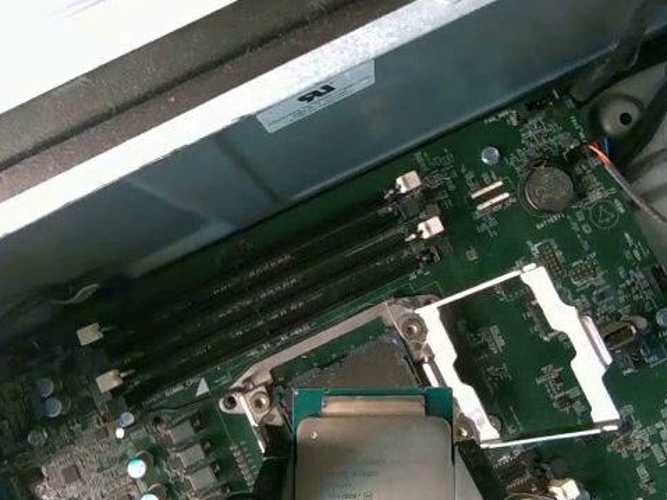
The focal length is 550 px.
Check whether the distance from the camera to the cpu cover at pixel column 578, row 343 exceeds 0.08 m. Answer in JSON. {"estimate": true}
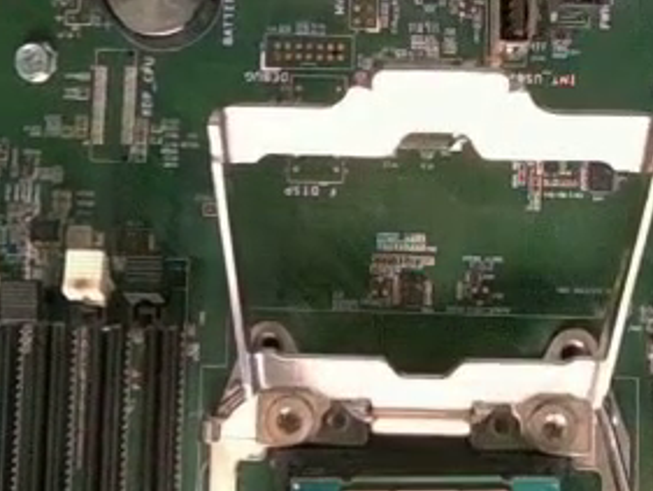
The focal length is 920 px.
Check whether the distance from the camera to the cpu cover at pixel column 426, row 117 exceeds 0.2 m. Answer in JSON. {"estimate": false}
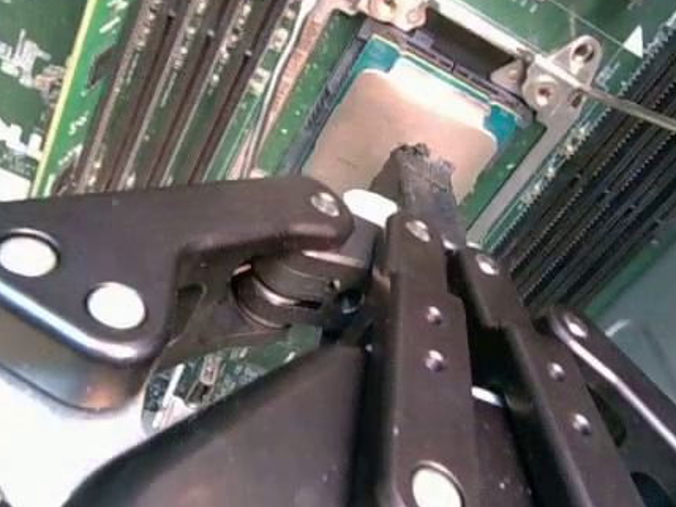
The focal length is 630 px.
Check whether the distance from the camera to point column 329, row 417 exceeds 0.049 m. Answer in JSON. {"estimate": true}
